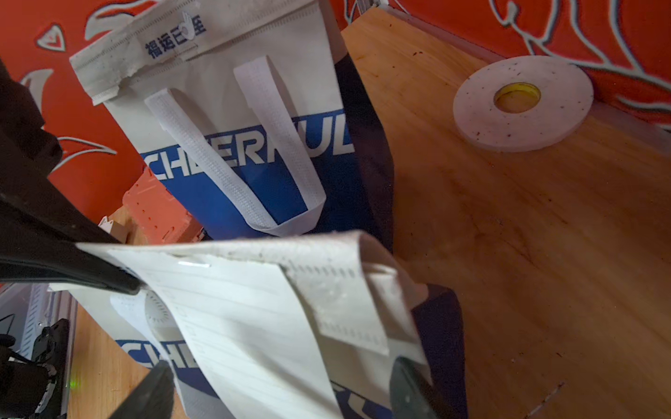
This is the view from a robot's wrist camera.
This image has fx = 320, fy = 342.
Tell me the distance from the camera to the white-and-blue paper bag at (281, 249). Give it in metres.
0.075 meters
For this image, is the camera closer to the spot at pixel (74, 189) or not, when compared with the spot at pixel (225, 283)? True or false?
false
Range to the spot at pixel (290, 2), in metres?
0.168 meters
Compute the norm of the vector from the spot at pixel (225, 283) to the white-and-blue paper bag at (281, 249). Give it in metres.
0.028 meters
Determine the distance from the spot at pixel (645, 128) to the spot at pixel (290, 2). Give it in metres.
0.357 meters
